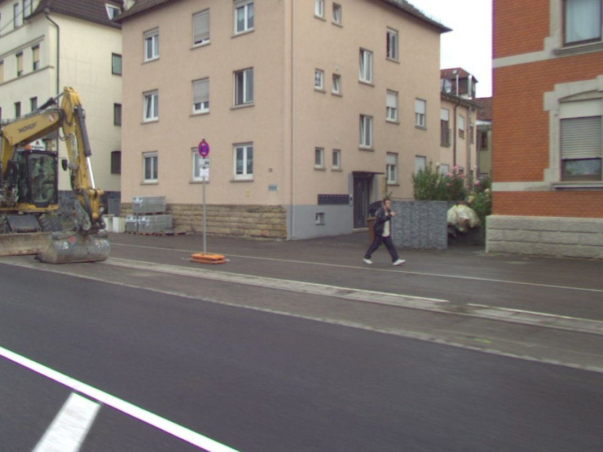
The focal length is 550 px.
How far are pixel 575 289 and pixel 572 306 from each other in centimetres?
178

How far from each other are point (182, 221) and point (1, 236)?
27.8ft

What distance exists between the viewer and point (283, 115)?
63.9 feet

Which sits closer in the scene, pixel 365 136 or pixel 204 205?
pixel 204 205

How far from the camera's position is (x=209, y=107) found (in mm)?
21740

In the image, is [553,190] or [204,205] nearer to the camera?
[553,190]

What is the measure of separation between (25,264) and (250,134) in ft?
31.2

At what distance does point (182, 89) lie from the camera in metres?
22.8

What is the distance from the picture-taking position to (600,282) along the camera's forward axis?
1155 cm

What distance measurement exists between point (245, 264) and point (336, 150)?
908 cm

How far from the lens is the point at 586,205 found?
14.2 meters

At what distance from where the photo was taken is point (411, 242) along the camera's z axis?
1687 cm

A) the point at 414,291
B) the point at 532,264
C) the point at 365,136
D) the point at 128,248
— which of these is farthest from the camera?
the point at 365,136

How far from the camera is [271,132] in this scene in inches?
781

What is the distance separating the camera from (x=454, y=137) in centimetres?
3569

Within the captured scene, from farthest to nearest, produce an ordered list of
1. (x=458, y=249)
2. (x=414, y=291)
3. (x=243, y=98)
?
(x=243, y=98) → (x=458, y=249) → (x=414, y=291)

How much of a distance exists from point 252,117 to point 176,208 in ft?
18.1

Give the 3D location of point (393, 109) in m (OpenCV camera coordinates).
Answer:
(4.13, -5.22, 25.84)

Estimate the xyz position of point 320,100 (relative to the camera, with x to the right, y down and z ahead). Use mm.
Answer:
(698, -4695, 21180)

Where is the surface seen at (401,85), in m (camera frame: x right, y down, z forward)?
(4.53, -6.36, 26.16)

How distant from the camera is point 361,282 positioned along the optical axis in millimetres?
11383

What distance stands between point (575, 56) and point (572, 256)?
464cm

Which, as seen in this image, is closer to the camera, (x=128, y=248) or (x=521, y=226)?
(x=521, y=226)
